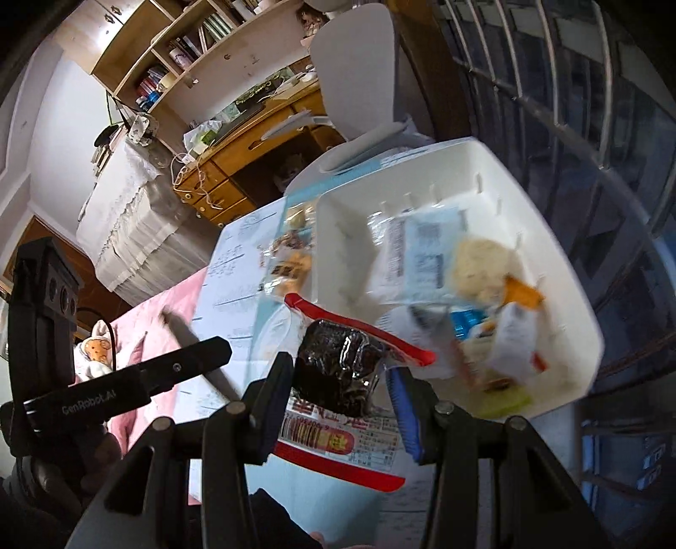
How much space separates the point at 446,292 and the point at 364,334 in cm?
18.2

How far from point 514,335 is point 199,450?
225 mm

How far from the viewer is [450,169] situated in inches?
12.02

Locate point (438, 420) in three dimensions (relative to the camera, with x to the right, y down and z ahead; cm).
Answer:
(3.2, 4.1, 7.1)

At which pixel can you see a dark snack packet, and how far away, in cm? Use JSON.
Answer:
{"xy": [338, 372], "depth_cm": 11.0}

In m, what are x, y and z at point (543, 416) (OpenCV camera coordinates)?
(0.205, 0.126, 0.175)

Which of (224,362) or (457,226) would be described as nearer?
(224,362)

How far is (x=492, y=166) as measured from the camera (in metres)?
0.249

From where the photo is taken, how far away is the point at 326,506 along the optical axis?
0.228 m

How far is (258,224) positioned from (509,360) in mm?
551

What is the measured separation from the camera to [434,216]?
1.112ft

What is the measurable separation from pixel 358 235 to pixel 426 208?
0.111 metres

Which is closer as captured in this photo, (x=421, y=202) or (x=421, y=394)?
(x=421, y=394)

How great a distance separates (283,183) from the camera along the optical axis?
1.512 meters

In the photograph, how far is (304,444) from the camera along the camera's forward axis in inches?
4.20

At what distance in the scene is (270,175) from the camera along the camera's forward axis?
1511mm

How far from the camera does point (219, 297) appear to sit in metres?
0.509

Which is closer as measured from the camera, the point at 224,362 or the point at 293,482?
the point at 224,362
